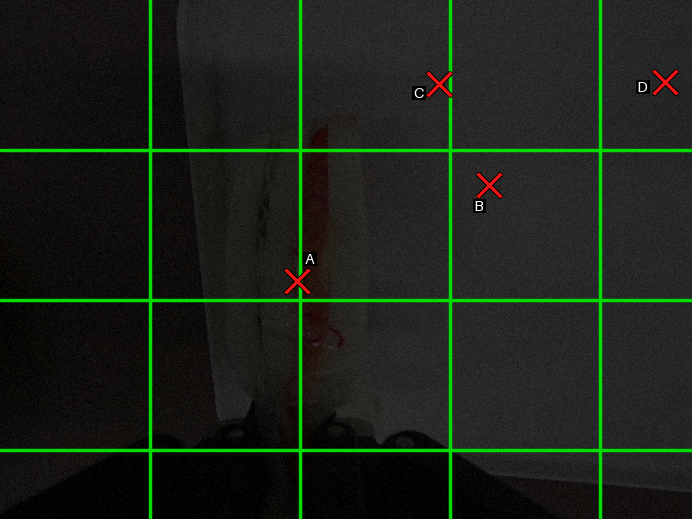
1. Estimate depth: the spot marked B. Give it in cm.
19.4
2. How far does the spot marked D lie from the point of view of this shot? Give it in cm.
17.1
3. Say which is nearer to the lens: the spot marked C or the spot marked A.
spot marked A
